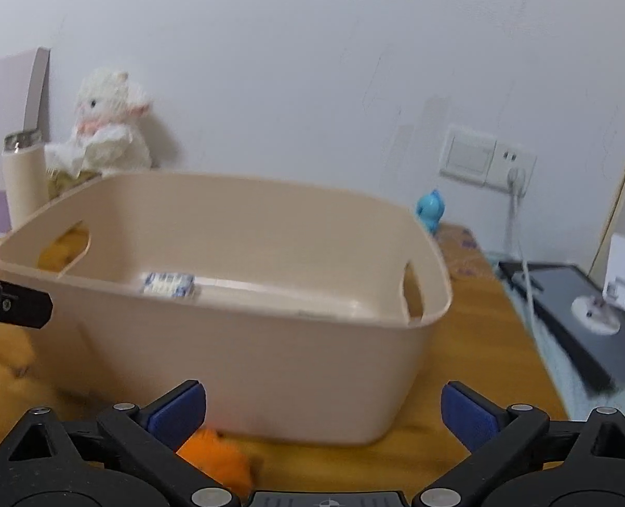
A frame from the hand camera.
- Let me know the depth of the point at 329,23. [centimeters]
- 54.4 cm.
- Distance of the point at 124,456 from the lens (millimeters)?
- 67 mm.
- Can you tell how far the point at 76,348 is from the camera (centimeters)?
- 19.8 cm.
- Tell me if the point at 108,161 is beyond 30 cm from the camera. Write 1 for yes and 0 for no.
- 1
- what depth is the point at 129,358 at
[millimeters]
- 195 mm.
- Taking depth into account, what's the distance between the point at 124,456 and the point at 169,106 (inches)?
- 26.4 in.
